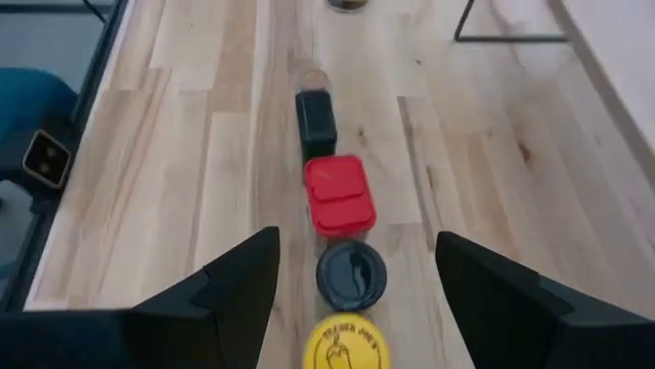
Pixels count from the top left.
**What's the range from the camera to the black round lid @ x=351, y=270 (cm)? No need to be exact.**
21 cm

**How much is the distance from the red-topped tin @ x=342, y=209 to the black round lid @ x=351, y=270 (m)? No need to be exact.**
0.06 m

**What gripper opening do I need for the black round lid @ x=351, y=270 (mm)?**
43 mm

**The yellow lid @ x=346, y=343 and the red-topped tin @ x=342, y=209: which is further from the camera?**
the red-topped tin

